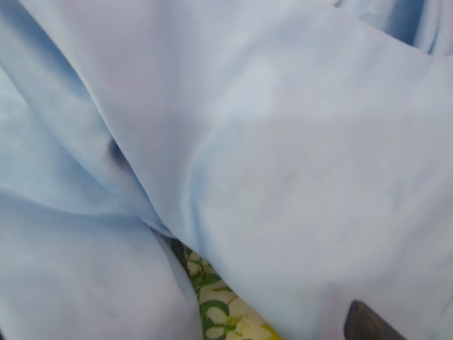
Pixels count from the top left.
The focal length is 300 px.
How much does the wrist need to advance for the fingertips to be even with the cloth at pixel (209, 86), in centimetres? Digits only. 5.2
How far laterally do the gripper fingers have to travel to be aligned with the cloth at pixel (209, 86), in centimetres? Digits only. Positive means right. 0.7
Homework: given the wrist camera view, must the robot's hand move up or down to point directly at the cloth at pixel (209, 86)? up
